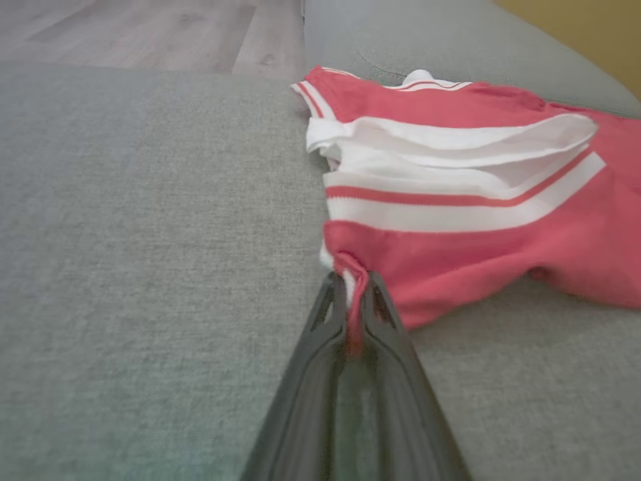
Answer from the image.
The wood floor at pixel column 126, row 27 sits 54 inches from the camera.
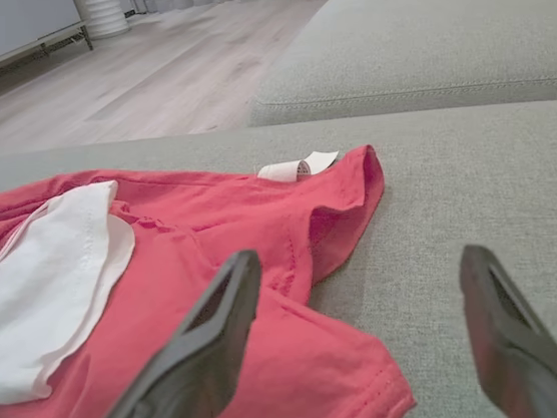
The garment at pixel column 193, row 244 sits 9 inches from the camera.
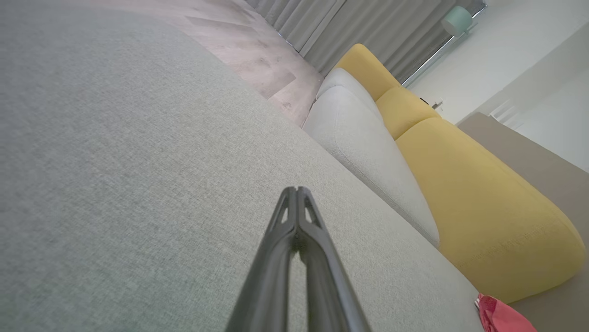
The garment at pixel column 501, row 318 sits 15 inches from the camera.
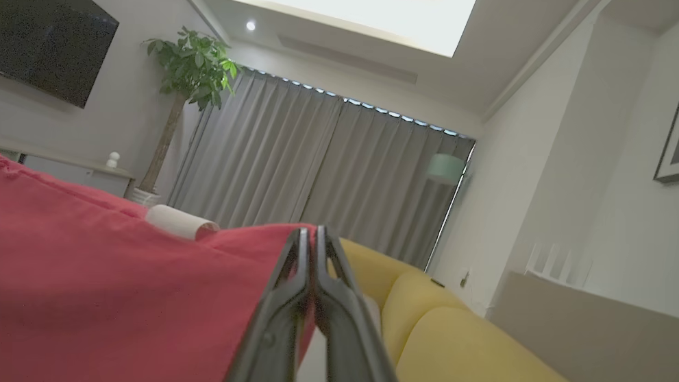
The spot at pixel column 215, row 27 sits 145 inches from the camera.
